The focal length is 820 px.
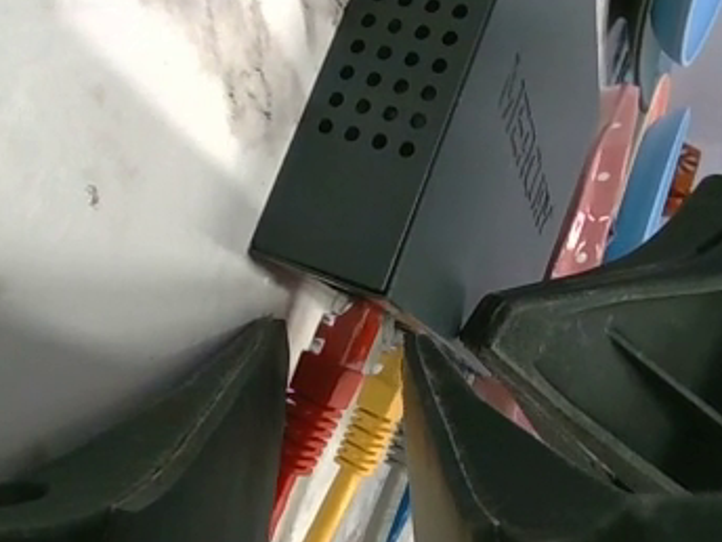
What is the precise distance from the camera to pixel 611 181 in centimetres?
45.6

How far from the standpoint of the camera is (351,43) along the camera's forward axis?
0.458 feet

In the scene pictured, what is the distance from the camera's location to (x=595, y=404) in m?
0.192

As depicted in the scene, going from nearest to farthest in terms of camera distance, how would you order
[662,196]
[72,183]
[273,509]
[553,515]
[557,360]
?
[553,515], [72,183], [273,509], [557,360], [662,196]

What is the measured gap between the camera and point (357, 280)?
0.132m

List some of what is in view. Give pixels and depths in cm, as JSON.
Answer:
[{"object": "yellow plug", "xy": [372, 427], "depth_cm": 19.1}, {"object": "red plug", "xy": [341, 347], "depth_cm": 15.2}]

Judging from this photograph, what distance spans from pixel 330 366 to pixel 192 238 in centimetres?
4.5

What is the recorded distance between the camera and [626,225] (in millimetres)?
594

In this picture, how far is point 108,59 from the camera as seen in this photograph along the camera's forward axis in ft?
0.299

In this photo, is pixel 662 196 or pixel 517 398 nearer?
pixel 517 398

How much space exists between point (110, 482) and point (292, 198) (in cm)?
6.4

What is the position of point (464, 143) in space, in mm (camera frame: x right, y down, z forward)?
(18, -23, 145)

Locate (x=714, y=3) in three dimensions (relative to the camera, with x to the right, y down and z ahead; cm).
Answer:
(21.7, -16.4, 49.7)

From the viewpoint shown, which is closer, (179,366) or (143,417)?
(143,417)

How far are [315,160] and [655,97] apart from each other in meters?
0.550

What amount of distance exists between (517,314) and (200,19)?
0.323 feet

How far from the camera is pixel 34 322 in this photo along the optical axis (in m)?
0.094

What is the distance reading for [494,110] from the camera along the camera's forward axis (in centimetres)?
15.6
